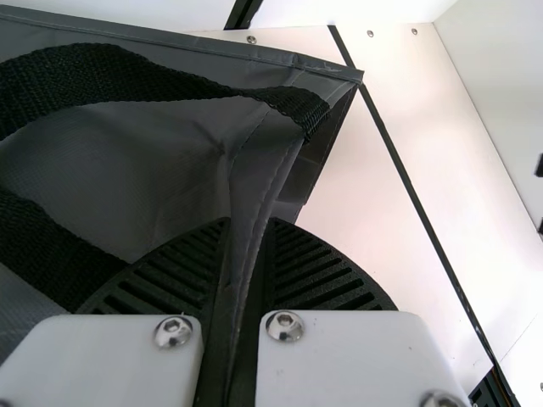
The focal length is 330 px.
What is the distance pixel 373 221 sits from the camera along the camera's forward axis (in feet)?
1.566

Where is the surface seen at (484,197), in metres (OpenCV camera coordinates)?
(0.403, -0.001, 0.619)

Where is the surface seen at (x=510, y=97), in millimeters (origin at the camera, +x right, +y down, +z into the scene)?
(465, -198, 638)

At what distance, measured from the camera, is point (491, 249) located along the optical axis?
0.586m

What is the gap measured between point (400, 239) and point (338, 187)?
12.7 centimetres

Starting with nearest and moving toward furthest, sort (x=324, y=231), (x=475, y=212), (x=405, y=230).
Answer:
(x=324, y=231), (x=405, y=230), (x=475, y=212)

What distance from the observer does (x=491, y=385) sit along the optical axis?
0.488 metres

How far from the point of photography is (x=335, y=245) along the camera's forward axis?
0.439m

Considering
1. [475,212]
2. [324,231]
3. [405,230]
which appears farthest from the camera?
[475,212]

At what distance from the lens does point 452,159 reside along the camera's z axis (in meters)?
0.608

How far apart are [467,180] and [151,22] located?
0.582 m

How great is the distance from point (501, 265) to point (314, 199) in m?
0.398

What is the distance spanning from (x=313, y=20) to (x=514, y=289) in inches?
22.79

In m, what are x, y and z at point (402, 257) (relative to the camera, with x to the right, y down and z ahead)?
(0.192, 0.086, 0.483)

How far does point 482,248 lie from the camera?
573 mm

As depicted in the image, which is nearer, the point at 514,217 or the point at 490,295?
the point at 490,295

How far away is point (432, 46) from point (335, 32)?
26.7cm

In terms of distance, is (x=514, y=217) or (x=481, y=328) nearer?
(x=481, y=328)

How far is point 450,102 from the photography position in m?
0.660

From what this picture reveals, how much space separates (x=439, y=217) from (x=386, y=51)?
0.318m

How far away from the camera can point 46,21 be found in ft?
0.989

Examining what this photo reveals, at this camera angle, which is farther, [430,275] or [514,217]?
[514,217]

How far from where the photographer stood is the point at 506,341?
53.4cm
